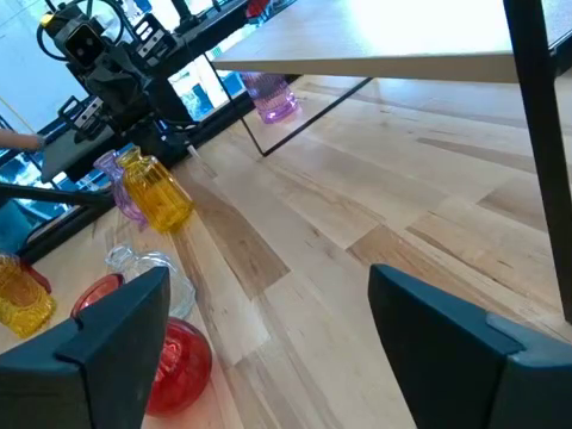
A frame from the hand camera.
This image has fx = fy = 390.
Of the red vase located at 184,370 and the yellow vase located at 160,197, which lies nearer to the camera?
The red vase.
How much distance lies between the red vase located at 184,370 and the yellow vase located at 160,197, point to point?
Straight line: 28.0 cm.
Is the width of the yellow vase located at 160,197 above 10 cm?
nope
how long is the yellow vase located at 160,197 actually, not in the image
About 12.1 cm, I think.
